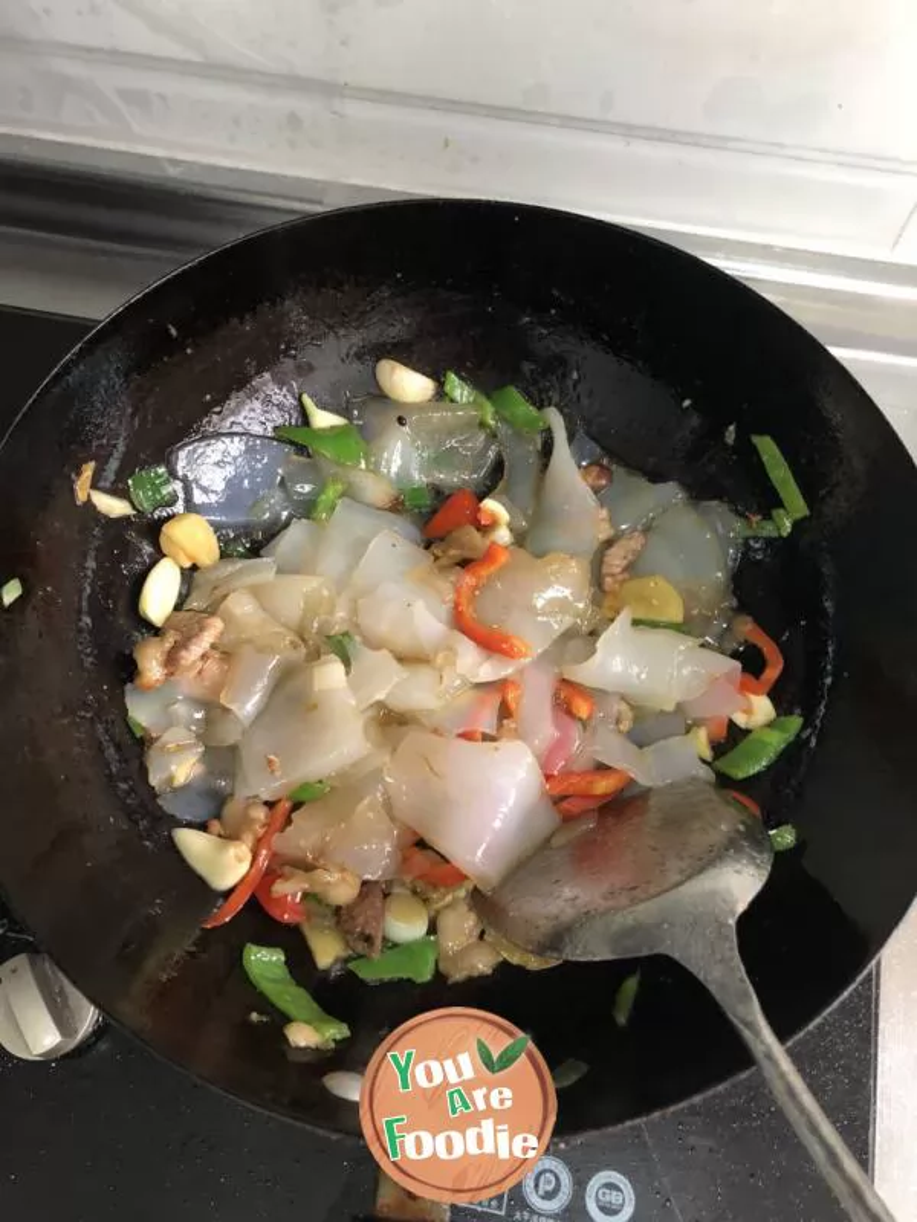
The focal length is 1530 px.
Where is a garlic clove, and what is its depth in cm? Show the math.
Pixel: (213, 857)
Opposite edges: (173, 834), (245, 874)
Span in pixels = sqrt((245 - 173)**2 + (874 - 834)**2) = 82 px
Real span ~ 2.7 cm
Depth = focal length * real span / span in pixels = 1530 * 2.7 / 82 = 50.4 cm
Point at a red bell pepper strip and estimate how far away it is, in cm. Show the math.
Pixel: (254, 868)
Opposite edges: (214, 927), (289, 801)
Span in pixels = sqrt((289 - 214)**2 + (927 - 801)**2) = 147 px
Real span ~ 4.9 cm
Depth = focal length * real span / span in pixels = 1530 * 4.9 / 147 = 51.0 cm
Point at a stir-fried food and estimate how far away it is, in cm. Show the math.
Pixel: (427, 666)
Opposite edges: (158, 788), (800, 501)
Span in pixels = sqrt((800 - 158)**2 + (788 - 501)**2) = 703 px
Real span ~ 24.2 cm
Depth = focal length * real span / span in pixels = 1530 * 24.2 / 703 = 52.7 cm
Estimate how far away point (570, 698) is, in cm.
52.8
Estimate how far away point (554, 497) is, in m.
0.550
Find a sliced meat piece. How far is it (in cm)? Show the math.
Pixel: (184, 653)
Opposite edges: (138, 665), (222, 633)
Span in pixels = sqrt((222 - 138)**2 + (665 - 633)**2) = 90 px
Real span ~ 3.0 cm
Depth = focal length * real span / span in pixels = 1530 * 3.0 / 90 = 51.0 cm
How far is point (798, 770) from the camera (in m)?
0.517
